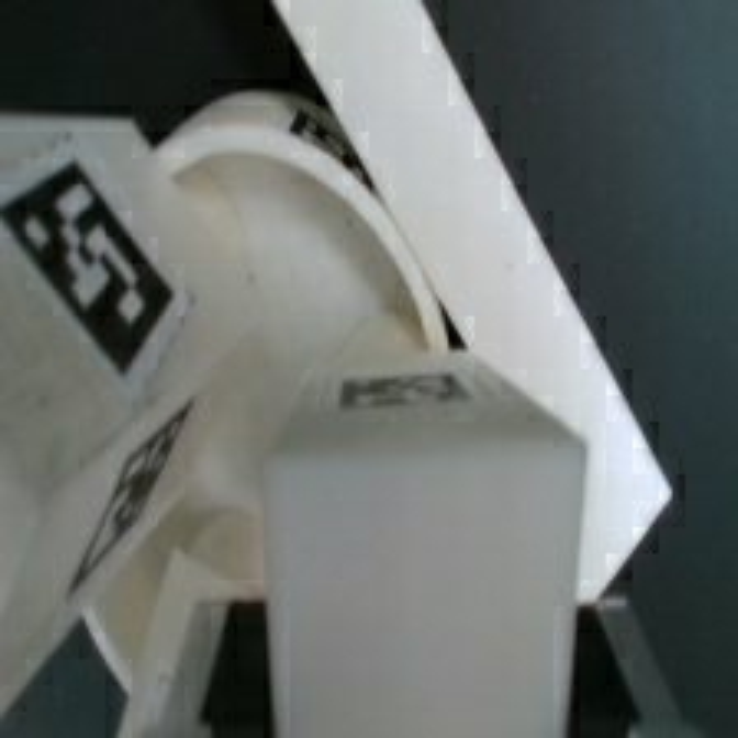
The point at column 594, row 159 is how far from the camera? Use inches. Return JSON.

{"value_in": 5.4}

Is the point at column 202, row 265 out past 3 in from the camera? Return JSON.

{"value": true}

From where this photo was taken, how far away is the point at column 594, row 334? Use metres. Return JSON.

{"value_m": 0.148}

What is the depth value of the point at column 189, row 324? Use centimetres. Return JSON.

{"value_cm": 9.2}

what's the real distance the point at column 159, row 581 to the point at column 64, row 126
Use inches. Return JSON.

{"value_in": 3.6}

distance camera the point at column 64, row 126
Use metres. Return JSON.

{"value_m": 0.084}

